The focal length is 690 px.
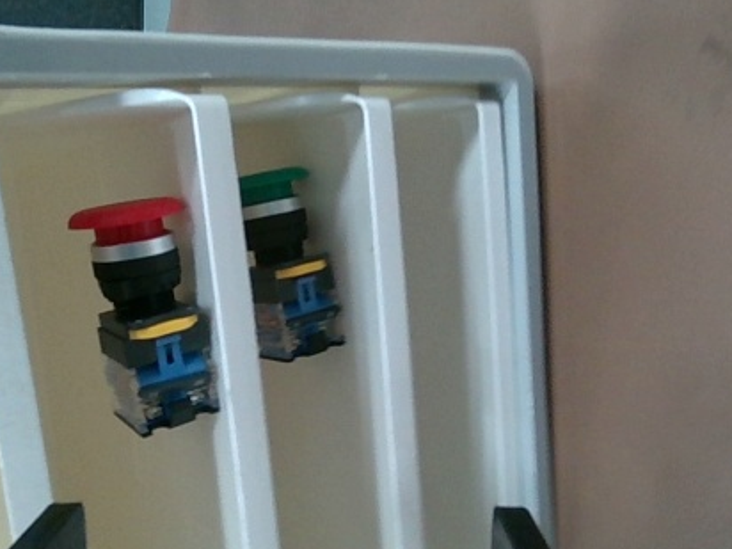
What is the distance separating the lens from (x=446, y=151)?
302 mm

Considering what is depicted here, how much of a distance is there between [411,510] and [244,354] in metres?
0.102

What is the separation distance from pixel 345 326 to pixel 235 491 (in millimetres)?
85

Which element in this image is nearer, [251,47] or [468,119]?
[251,47]

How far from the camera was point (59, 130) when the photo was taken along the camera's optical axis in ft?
0.766

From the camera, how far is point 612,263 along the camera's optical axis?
0.284 m

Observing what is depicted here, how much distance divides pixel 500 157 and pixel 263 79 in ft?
0.388

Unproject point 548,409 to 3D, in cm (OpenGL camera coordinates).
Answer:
(8.3, -6.2, -31.9)

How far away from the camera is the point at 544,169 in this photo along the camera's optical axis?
305 millimetres

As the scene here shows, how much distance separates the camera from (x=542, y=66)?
11.76 inches

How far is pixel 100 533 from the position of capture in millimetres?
389

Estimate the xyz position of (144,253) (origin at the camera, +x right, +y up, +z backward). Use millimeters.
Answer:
(-73, 7, -225)

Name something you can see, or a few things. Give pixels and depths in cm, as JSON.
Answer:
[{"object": "red button", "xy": [146, 310], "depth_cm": 23.0}, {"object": "green button", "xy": [286, 265], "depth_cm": 27.5}, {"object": "open drawer", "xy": [345, 386], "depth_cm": 28.8}]

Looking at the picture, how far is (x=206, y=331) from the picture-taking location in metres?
0.232

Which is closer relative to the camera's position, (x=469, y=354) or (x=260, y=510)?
(x=260, y=510)

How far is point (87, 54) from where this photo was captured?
0.186m

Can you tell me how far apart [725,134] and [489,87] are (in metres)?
0.092
